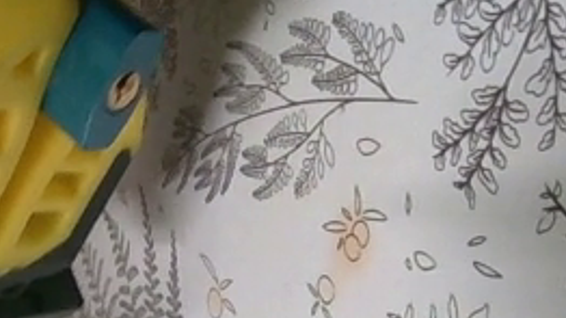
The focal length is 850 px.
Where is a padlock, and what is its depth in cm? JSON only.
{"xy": [109, 65], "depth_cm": 14.0}
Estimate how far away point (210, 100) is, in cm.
20.3
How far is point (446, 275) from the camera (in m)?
0.13
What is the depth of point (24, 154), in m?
0.16
